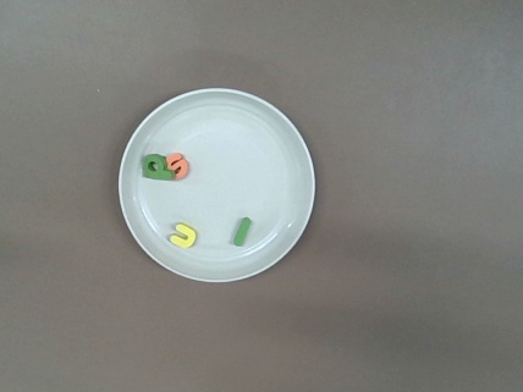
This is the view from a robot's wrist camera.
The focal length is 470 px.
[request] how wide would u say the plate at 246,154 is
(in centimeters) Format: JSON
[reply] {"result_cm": 20.0}
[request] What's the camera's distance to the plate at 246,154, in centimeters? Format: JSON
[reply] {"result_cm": 48.8}
